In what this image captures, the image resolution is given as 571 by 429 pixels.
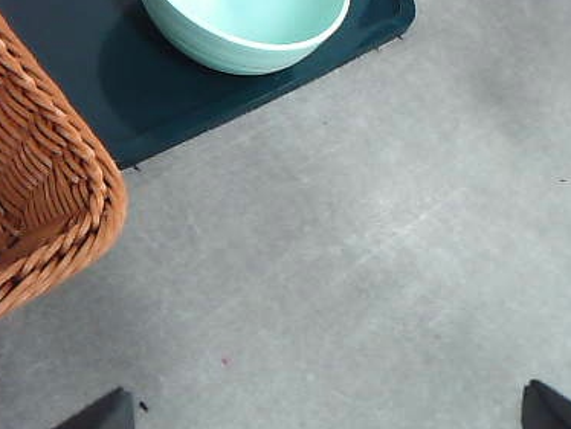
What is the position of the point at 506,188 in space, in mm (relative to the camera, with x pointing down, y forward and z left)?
(-17, 453, -146)

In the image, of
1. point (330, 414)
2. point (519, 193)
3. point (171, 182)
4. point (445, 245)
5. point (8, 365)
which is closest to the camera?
point (8, 365)

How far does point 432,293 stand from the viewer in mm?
397

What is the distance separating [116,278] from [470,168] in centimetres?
23.9

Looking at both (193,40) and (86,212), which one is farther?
(193,40)

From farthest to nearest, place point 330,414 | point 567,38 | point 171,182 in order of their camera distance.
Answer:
1. point 567,38
2. point 171,182
3. point 330,414

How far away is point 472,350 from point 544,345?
2.08 inches

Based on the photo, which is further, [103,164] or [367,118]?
[367,118]

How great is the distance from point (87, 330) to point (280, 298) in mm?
96

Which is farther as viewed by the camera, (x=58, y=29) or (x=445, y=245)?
(x=445, y=245)

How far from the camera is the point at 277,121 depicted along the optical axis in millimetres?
412

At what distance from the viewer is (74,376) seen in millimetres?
313

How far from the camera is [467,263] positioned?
0.416m

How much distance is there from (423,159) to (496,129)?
7.2 centimetres

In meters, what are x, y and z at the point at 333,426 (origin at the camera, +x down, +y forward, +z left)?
(0.106, 0.343, -0.024)

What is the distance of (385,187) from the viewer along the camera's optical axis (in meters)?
0.418

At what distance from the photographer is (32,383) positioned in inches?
12.04

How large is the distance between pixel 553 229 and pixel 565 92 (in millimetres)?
125

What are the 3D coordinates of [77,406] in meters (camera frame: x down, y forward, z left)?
(0.084, 0.308, 0.091)

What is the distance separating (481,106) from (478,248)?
112 mm

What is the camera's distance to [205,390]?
32.9 cm

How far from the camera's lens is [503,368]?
39.2 cm

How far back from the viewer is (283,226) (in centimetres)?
38.2
